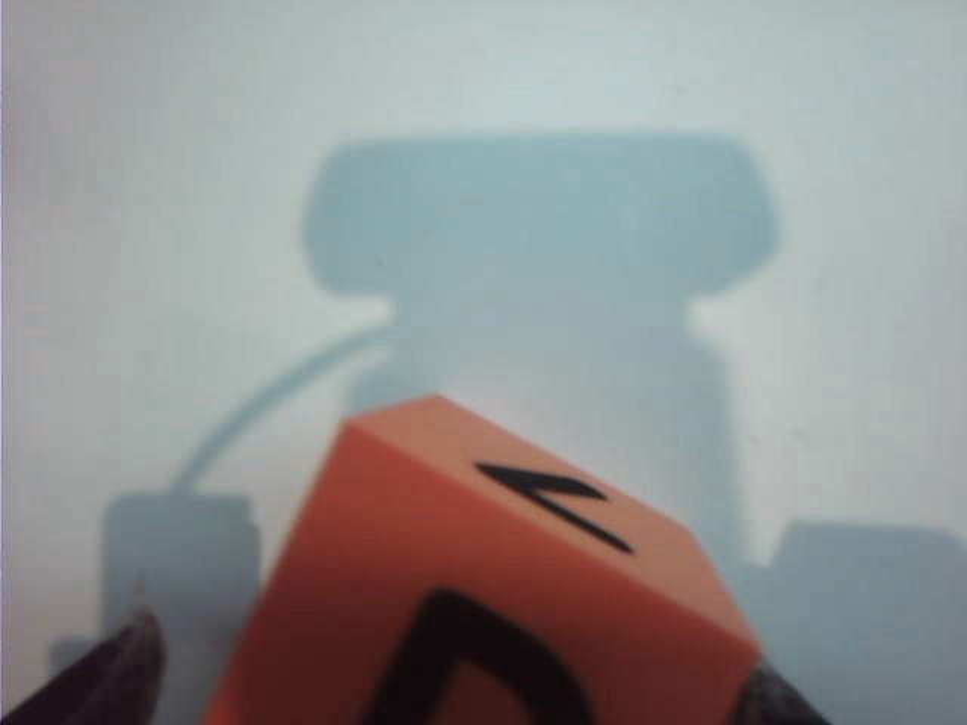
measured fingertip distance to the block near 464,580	2.3 centimetres
